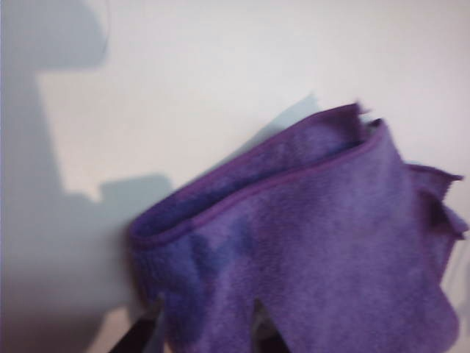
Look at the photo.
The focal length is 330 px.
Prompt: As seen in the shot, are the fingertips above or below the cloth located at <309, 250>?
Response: The fingertips appear below the cloth located at <309, 250> in the shot.

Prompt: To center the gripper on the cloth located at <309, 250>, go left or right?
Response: Right, that's it.

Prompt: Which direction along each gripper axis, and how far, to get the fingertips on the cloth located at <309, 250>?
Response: Move the gripper 0.043 meters to the right, 0.033 meters down and 0.063 meters forward.

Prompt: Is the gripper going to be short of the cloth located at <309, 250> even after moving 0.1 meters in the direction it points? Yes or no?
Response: no

